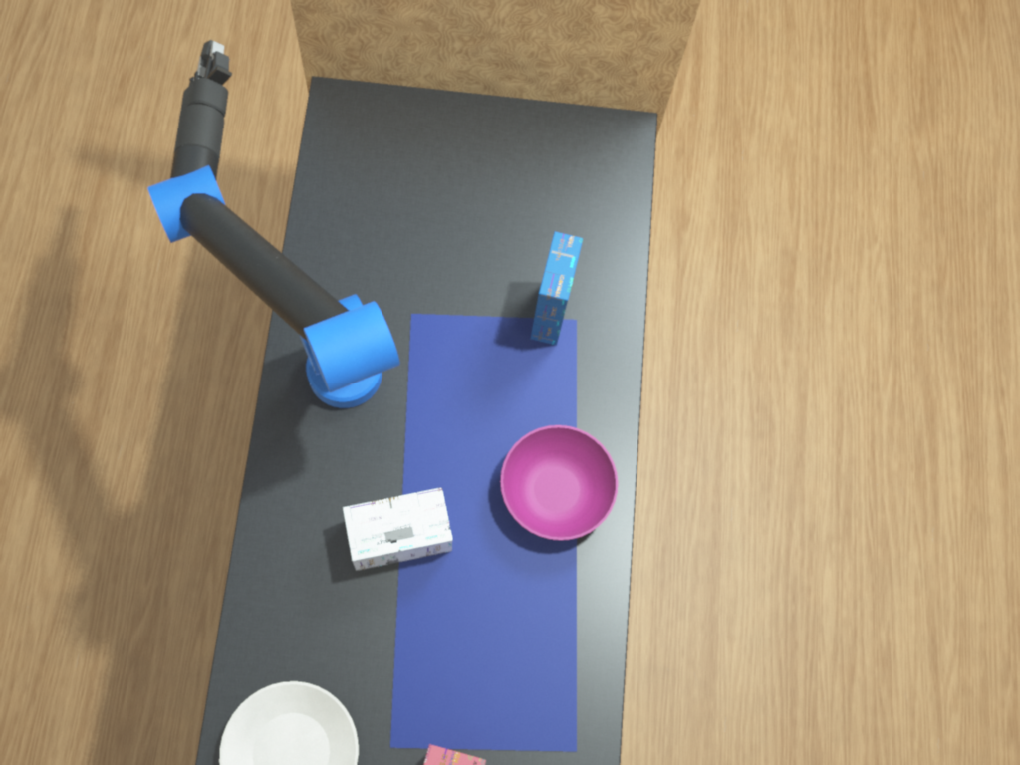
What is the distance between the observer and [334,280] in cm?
167.4

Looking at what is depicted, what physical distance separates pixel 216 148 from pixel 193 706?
1.035 meters

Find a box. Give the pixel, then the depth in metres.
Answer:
(556, 287), 1.512 metres

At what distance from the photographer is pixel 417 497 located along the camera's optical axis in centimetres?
150.6

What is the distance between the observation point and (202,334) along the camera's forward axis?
2.325 meters

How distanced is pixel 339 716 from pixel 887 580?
119.2cm

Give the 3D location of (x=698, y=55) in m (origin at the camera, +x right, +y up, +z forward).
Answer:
(0.407, 0.706, 2.589)

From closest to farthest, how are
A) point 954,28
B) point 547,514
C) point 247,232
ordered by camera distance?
point 247,232 < point 547,514 < point 954,28

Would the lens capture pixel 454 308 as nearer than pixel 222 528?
Yes

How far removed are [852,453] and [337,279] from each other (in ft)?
3.736

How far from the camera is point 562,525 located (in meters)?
1.565

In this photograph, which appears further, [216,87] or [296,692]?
[216,87]

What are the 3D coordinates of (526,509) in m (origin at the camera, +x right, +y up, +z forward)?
(0.021, -0.166, 1.569)

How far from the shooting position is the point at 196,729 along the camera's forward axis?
6.851 feet

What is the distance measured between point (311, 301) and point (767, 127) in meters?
1.499

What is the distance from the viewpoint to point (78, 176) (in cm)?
242.1

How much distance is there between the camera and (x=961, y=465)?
2316mm

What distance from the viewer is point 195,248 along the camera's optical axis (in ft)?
7.817
